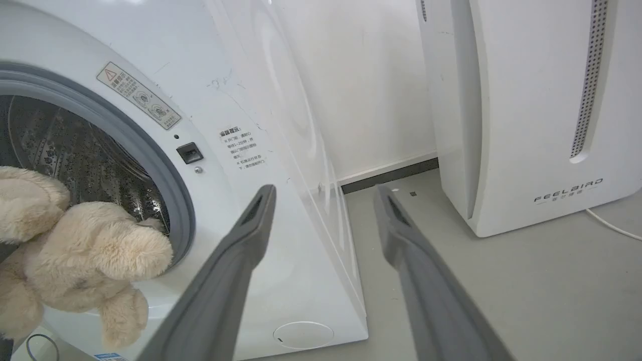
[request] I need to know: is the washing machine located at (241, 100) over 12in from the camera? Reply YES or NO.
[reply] NO
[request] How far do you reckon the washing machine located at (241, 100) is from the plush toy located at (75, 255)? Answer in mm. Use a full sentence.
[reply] The estimated distance from the plush toy located at (75, 255) to the washing machine located at (241, 100) is 256mm.
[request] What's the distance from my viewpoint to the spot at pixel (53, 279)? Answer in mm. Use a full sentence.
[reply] The distance between the lens and the spot at pixel (53, 279) is 254mm.
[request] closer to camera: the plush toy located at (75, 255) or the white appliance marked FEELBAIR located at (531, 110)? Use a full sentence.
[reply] Comparing the plush toy located at (75, 255) with the white appliance marked FEELBAIR located at (531, 110), the nearer to the camera is the plush toy.
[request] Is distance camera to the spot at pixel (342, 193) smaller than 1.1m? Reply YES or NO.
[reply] YES
